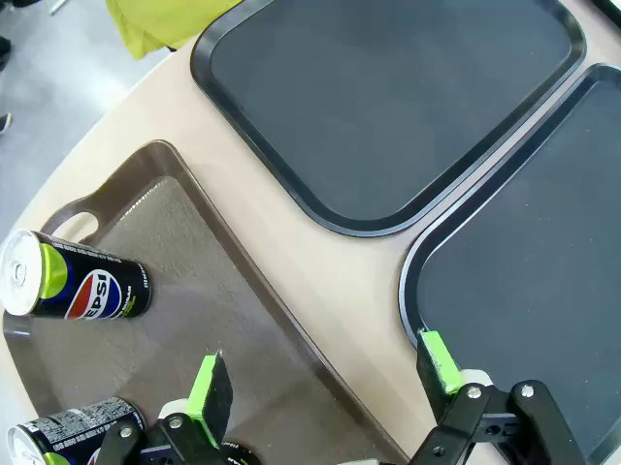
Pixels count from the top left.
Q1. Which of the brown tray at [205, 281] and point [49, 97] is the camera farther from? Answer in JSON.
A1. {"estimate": "point [49, 97]"}

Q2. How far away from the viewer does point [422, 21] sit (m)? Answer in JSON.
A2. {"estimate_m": 0.260}

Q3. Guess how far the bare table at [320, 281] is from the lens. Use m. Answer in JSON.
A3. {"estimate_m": 0.246}

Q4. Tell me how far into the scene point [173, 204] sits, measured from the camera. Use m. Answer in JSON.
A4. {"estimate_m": 0.270}

